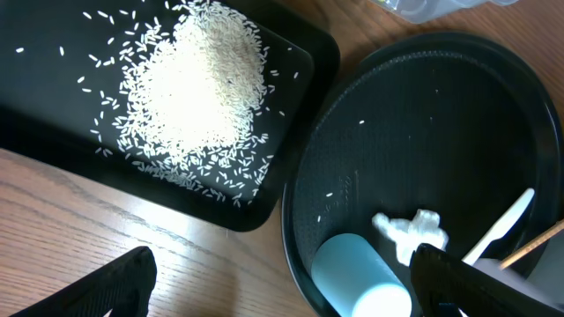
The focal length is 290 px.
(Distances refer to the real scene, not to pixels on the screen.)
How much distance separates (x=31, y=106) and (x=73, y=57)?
53 millimetres

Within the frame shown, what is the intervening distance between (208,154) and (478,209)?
329mm

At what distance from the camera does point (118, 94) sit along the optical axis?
0.243 meters

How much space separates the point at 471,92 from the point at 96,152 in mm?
391

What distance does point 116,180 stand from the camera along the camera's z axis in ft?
0.759

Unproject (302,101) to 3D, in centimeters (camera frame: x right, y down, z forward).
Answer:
(1.8, -5.6, 28.0)

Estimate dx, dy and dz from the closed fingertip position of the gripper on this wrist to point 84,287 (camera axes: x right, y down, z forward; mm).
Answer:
(-45, -4, -30)

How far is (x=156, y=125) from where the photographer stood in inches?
9.99

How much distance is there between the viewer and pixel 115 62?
23.9 centimetres

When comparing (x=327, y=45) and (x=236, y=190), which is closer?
(x=327, y=45)

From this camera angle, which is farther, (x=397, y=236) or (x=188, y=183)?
(x=397, y=236)

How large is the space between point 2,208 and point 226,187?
0.187 m

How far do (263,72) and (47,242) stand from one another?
0.248m

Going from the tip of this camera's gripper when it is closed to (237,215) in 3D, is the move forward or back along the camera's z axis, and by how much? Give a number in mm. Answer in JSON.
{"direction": "forward", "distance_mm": 179}

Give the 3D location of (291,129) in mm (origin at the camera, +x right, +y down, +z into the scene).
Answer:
(7, -30, 282)

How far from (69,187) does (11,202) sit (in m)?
0.046

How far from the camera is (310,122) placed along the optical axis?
0.262 meters

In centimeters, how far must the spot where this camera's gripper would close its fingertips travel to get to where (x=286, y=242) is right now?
19.6

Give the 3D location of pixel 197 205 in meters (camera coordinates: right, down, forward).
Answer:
(-0.079, 0.042, 0.261)

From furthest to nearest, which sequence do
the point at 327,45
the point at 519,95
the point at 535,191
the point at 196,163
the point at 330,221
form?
the point at 535,191, the point at 519,95, the point at 330,221, the point at 196,163, the point at 327,45

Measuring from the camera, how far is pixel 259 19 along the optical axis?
0.256 m

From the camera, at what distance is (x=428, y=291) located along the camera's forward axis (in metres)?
0.084

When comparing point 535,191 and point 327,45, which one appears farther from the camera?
point 535,191

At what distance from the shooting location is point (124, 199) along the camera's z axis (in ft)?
0.858

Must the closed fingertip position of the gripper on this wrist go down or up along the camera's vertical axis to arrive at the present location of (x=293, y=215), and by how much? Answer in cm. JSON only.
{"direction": "down", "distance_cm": 2.4}

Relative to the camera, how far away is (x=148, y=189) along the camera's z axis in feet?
0.797

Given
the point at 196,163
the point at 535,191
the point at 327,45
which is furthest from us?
the point at 535,191
